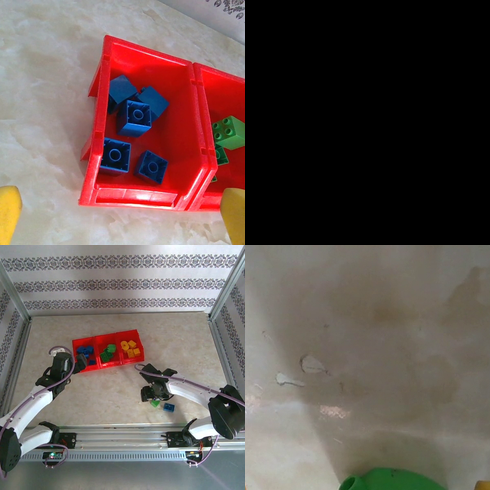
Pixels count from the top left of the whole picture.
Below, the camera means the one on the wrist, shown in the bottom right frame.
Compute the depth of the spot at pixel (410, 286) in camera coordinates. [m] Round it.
0.10 metres
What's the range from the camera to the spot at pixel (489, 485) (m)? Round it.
0.09 metres
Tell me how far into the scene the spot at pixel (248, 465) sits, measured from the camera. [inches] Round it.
5 inches
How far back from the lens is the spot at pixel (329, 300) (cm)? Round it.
10 centimetres
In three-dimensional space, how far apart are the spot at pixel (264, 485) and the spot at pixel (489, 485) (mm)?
85 millimetres
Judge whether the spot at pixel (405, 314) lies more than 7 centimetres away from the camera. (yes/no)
yes
